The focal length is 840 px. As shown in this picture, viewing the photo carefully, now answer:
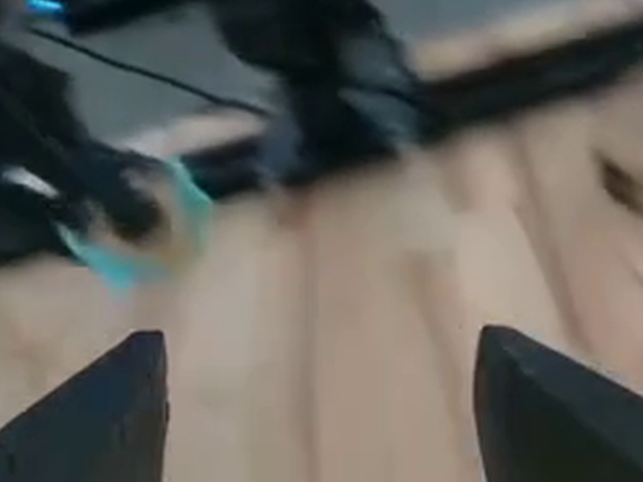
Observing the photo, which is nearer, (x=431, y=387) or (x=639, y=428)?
(x=639, y=428)

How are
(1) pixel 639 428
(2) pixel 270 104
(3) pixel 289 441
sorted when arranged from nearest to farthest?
(1) pixel 639 428 < (3) pixel 289 441 < (2) pixel 270 104

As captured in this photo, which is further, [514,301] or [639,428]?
[514,301]

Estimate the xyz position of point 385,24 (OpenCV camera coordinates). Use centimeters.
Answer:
(4.9, -17.2, 67.3)

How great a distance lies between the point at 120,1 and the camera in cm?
117.0

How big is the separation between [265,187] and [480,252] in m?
0.210

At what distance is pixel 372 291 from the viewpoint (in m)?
0.535

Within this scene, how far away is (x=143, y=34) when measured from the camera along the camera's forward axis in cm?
114.1

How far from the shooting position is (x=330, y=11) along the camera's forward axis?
60.0 centimetres

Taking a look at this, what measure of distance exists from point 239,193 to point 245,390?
0.230 meters

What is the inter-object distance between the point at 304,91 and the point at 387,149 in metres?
0.077

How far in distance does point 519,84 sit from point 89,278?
1.202 feet

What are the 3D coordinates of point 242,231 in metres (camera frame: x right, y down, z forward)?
(-0.062, -0.007, 0.640)

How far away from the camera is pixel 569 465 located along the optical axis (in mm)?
84

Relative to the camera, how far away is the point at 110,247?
0.930ft

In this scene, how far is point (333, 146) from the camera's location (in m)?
0.660

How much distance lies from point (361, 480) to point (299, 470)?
0.035 metres

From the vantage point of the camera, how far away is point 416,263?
1.790 ft

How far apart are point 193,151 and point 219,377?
0.284 m

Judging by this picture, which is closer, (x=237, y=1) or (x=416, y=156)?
(x=237, y=1)

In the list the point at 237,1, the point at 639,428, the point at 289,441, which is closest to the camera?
the point at 639,428

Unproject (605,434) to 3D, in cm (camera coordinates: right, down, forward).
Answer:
(2.5, 1.7, 7.8)

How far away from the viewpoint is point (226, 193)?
0.690m
